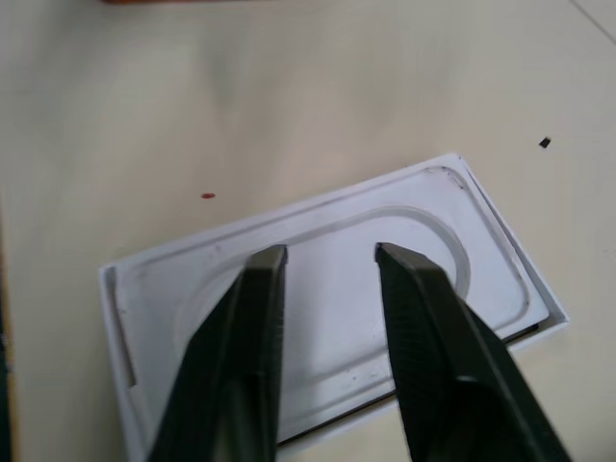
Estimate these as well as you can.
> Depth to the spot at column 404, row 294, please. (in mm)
I'd estimate 77 mm.
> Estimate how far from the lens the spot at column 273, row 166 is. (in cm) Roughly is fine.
Maybe 20 cm.
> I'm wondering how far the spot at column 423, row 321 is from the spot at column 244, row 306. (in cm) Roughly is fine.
I'd say 3 cm.
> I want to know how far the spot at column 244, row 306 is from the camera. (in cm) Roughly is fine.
Around 7 cm.
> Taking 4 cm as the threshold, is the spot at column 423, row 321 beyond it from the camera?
yep
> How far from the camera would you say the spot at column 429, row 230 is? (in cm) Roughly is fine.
16 cm or so.
